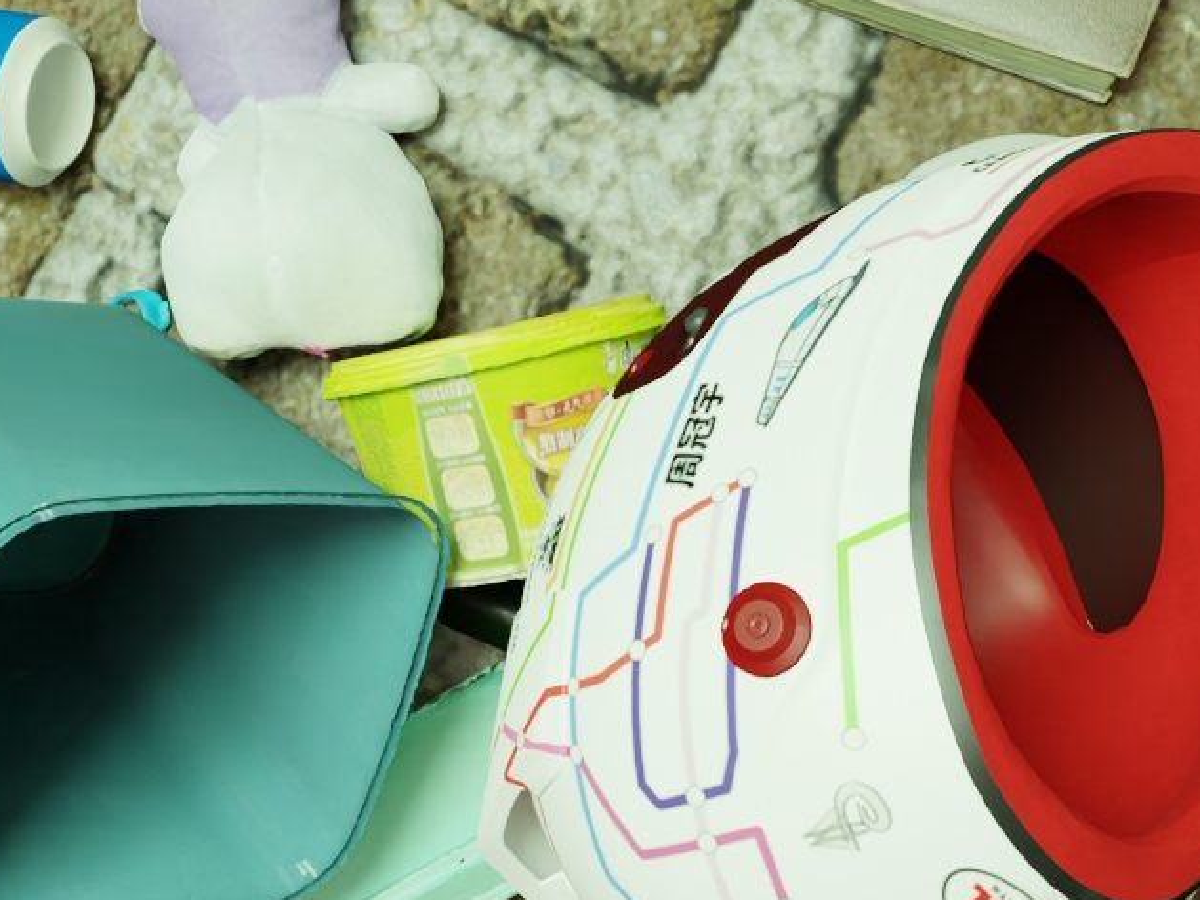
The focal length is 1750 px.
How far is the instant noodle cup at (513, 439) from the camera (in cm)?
72.2
